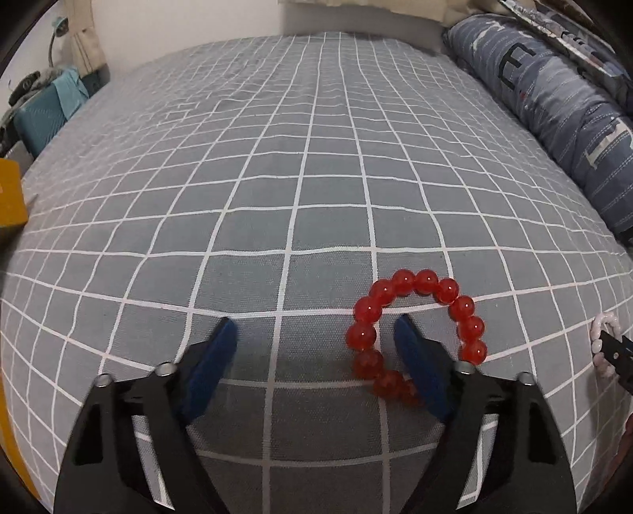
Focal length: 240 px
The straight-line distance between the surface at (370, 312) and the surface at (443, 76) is 0.697 meters.
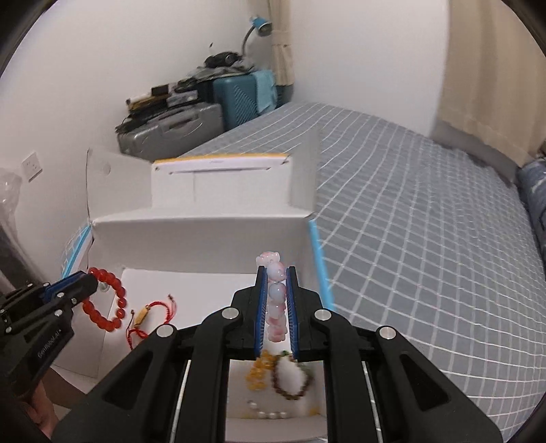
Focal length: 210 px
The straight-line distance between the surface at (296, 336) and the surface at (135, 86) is 1.056 meters.
